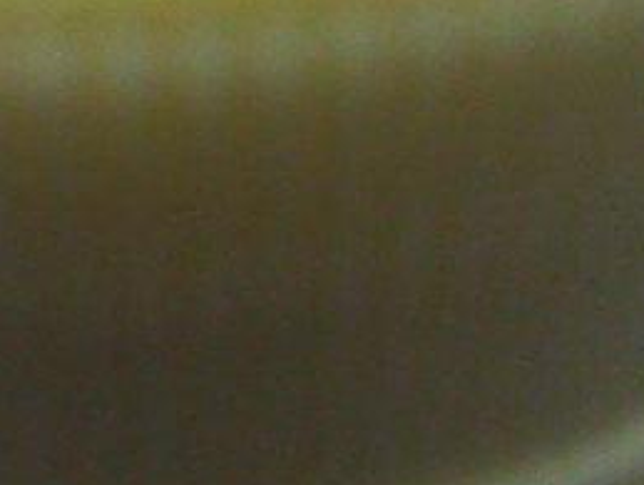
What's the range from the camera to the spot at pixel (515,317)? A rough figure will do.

Approx. 11 centimetres

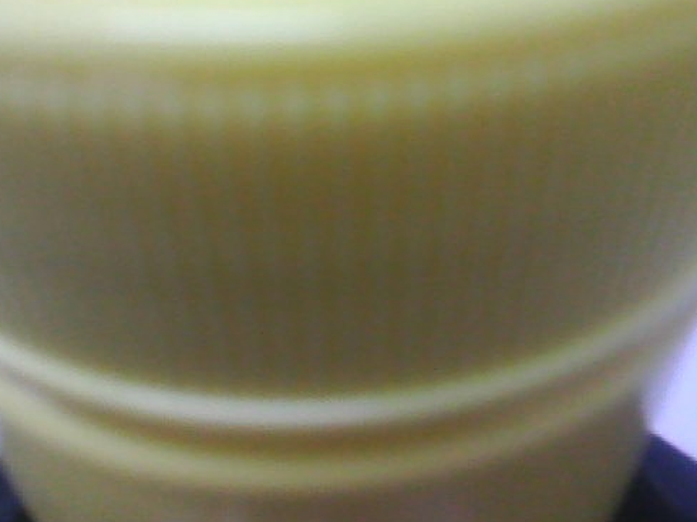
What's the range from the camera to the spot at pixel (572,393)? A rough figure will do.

Approx. 18 centimetres

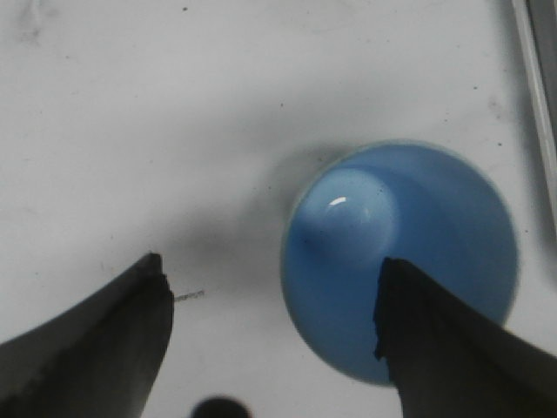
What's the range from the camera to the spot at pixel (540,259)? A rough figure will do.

Approx. 22 centimetres

